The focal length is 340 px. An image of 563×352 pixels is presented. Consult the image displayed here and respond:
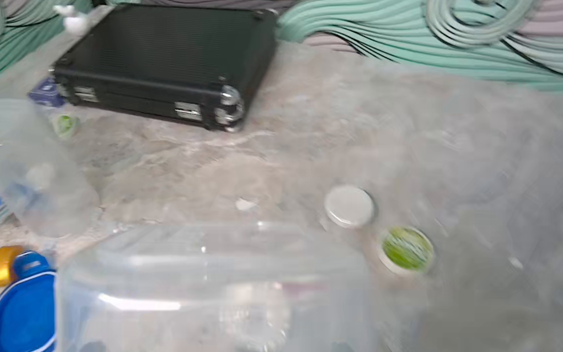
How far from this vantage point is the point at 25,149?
0.260 metres

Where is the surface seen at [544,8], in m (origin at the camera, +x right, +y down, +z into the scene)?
(0.286, -0.176, 0.446)

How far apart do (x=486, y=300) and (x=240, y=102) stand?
0.306 m

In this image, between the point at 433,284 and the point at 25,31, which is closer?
the point at 433,284

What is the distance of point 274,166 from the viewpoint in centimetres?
42.0

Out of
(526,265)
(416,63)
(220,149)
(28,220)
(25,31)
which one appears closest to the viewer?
(28,220)

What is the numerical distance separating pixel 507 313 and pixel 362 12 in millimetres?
388

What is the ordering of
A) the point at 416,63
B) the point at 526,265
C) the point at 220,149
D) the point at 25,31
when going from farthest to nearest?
1. the point at 25,31
2. the point at 416,63
3. the point at 220,149
4. the point at 526,265

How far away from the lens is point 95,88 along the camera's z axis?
44.1cm

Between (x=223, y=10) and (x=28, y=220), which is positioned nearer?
(x=28, y=220)

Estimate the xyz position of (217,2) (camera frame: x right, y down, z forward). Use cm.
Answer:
(-12.2, -30.2, 61.3)

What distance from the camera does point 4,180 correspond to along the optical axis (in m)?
0.268

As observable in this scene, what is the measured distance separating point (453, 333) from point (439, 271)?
2.07 inches

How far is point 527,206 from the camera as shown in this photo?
403 millimetres

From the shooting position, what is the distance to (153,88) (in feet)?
1.364

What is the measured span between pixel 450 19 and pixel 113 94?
0.458m

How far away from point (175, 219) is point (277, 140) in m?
0.165

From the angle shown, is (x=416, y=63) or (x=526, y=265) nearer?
(x=526, y=265)

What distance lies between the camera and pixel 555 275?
35.7 centimetres

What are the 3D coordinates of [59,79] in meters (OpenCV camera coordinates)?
(-0.329, -0.135, 0.443)

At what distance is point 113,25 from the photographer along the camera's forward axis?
0.515 m

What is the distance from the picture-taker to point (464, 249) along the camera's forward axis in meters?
0.367

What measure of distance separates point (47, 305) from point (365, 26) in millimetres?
531
